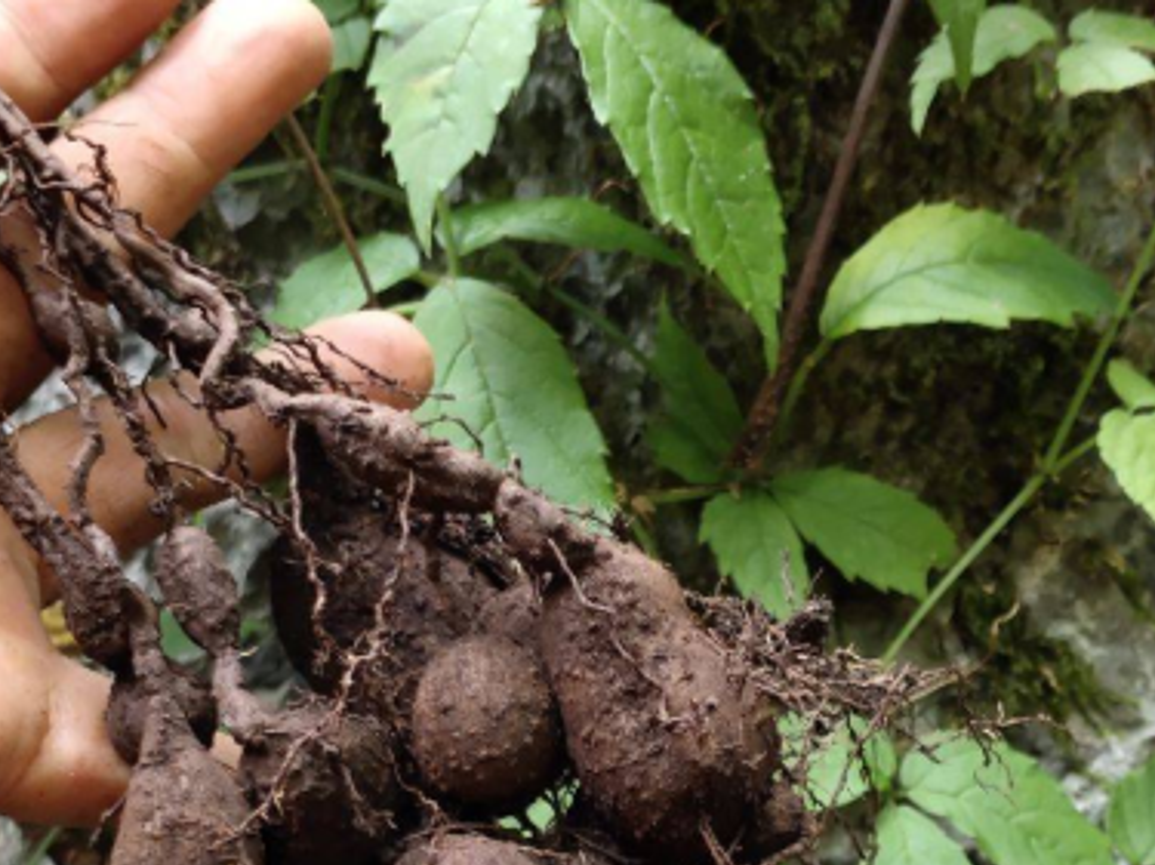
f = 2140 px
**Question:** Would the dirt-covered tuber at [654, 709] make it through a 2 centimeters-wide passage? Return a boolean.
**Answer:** False

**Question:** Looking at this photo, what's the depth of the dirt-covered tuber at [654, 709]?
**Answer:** 388 millimeters

